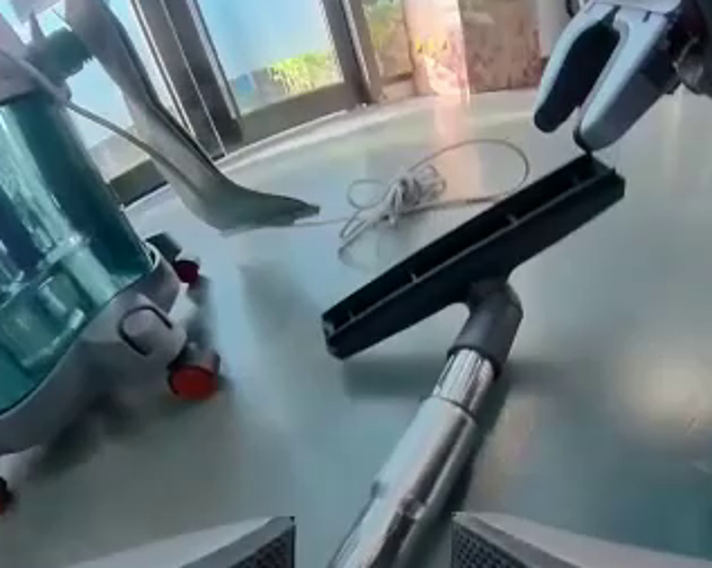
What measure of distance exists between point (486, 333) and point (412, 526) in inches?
5.10

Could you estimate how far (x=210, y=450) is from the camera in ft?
0.83

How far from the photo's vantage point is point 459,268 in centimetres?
24.9

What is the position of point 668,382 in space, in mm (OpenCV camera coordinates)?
(237, 64, 192)

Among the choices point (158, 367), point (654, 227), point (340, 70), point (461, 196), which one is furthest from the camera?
point (340, 70)

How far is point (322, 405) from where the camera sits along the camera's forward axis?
0.873ft

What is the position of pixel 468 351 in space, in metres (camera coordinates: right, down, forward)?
(0.073, 0.042, 0.209)

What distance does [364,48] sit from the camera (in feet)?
5.53

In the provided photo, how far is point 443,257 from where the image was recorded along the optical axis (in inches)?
10.49

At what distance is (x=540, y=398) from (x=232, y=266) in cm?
48.6

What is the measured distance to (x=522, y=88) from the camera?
1.53 meters

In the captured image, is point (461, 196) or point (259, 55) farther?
point (259, 55)

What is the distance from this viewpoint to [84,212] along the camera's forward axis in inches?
11.82

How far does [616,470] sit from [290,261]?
45.5 cm

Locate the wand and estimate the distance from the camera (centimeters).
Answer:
(396,501), 15.3 centimeters

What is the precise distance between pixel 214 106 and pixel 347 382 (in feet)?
5.49

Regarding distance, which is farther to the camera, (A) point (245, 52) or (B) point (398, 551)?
(A) point (245, 52)

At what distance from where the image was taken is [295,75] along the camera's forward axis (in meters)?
1.65
